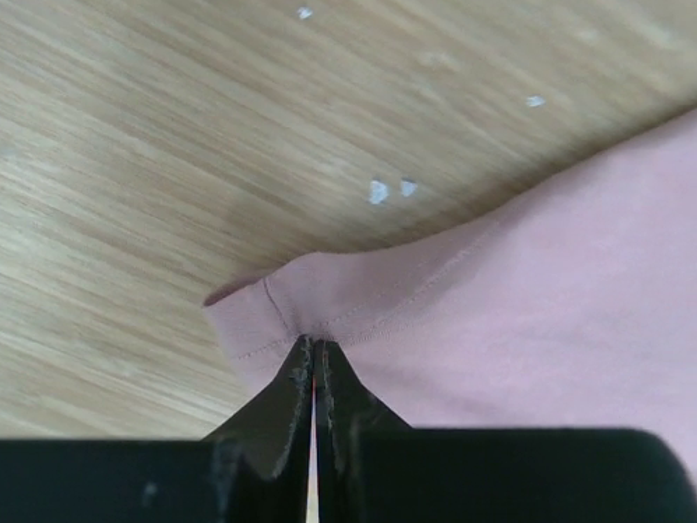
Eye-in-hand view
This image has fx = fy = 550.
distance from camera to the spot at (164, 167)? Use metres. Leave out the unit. 0.171
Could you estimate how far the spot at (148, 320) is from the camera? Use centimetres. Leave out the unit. 17.9
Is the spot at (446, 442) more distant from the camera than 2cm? Yep.
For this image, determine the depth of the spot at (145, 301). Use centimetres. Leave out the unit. 17.8
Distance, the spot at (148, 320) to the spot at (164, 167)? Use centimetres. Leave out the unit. 5.1
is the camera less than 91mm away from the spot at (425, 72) Nope.
